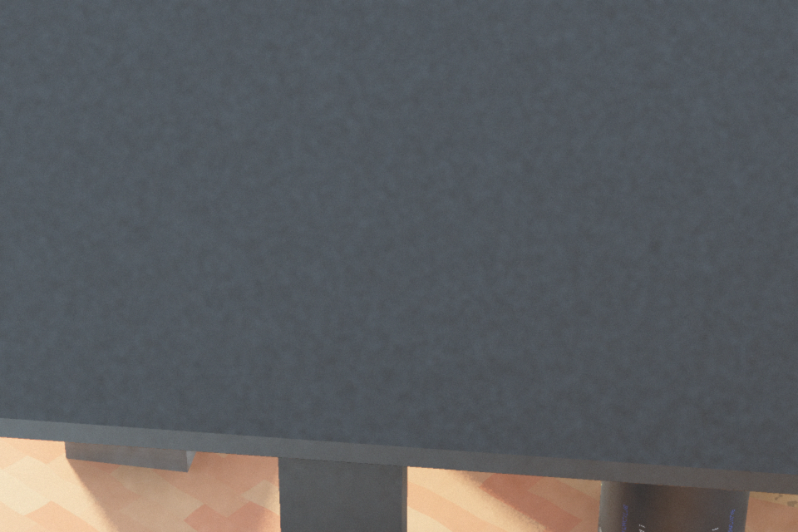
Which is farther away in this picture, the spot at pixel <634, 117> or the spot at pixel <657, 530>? spot at pixel <657, 530>
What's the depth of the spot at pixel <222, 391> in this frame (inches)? 34.8
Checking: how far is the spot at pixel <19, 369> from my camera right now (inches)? 35.0
